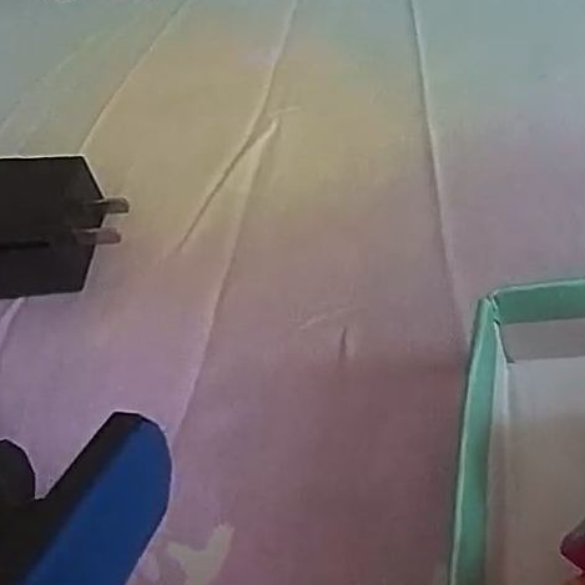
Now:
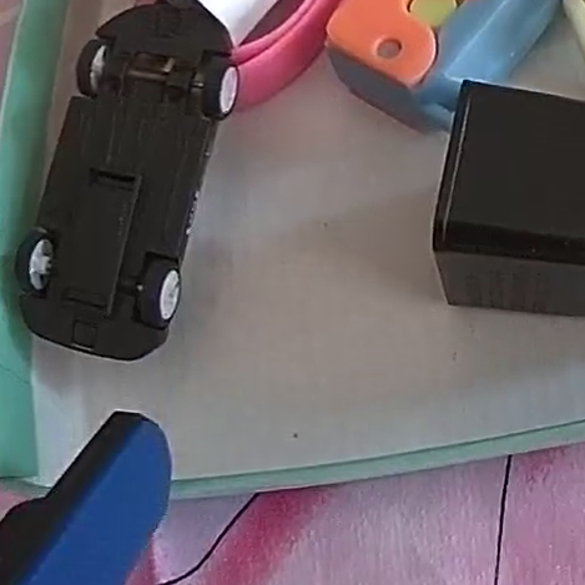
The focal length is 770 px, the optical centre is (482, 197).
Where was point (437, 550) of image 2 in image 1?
out of view
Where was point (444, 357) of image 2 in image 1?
out of view
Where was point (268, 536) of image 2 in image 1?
out of view
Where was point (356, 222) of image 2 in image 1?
out of view
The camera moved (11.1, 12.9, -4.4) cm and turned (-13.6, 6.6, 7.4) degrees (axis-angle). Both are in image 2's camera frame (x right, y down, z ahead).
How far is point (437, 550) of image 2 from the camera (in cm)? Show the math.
Match in image 1: out of view, so can't triangulate
Estimated depth ≈ 13.5 cm
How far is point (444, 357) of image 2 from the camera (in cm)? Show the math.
Match in image 1: out of view, so can't triangulate
Estimated depth ≈ 15.1 cm
